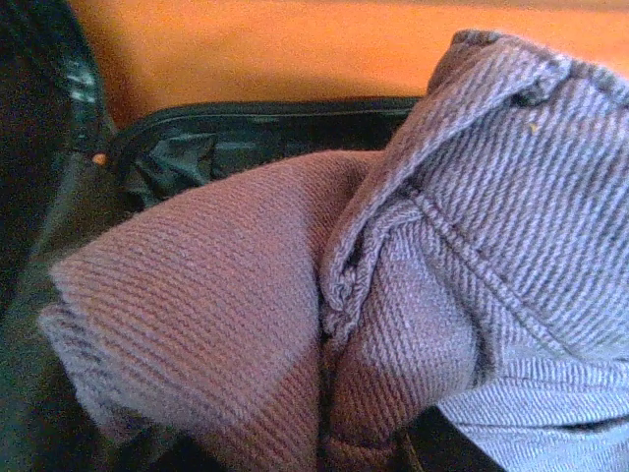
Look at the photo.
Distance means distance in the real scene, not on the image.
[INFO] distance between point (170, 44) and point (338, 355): 30.5 centimeters
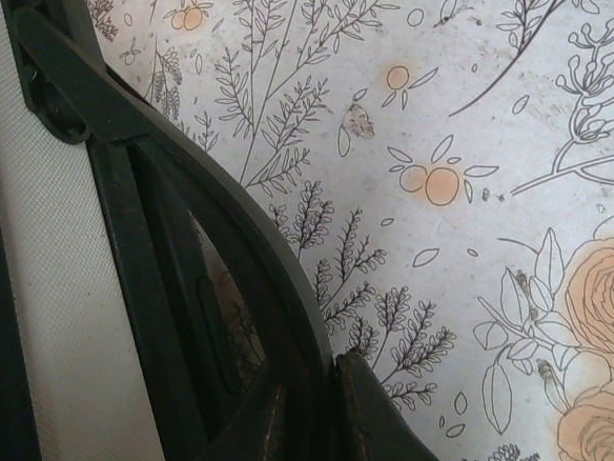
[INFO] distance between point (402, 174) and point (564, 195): 4.9 centimeters
